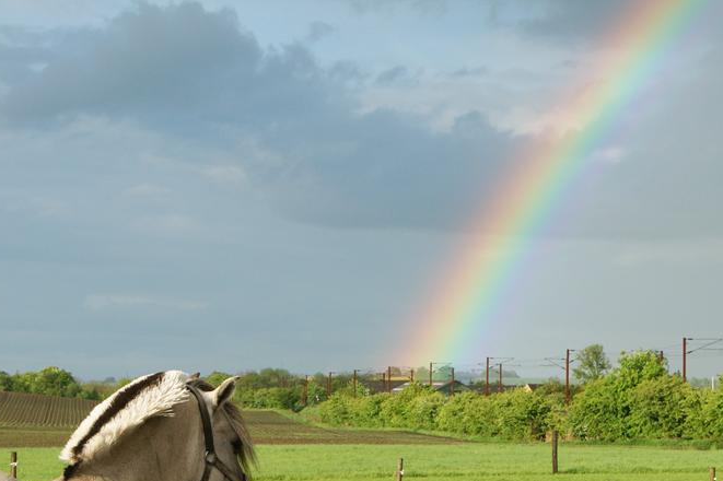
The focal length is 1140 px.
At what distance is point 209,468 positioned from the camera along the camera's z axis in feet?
16.7

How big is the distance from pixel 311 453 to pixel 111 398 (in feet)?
162

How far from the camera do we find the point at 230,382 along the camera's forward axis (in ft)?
15.6

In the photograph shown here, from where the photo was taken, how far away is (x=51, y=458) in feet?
155

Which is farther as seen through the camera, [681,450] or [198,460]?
[681,450]

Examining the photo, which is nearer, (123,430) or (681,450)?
(123,430)

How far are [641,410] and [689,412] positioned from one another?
3107 millimetres

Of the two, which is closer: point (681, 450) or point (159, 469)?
point (159, 469)

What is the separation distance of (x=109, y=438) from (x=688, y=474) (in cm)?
3664

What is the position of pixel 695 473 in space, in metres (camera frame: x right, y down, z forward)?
(11.57, 8.10, 38.86)

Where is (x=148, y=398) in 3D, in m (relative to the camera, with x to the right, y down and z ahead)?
(-0.88, 0.66, 4.77)

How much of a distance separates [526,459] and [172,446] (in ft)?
149

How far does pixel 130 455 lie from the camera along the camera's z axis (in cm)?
478

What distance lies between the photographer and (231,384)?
15.9 feet

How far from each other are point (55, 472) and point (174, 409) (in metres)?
35.3

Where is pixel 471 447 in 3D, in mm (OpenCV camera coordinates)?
(5958, 11191, 61103)

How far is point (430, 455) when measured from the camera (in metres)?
53.4

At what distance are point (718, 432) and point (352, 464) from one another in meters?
37.5

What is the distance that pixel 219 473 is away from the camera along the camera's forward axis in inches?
202

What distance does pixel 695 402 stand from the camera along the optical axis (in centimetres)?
7400

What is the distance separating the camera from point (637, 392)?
246 feet
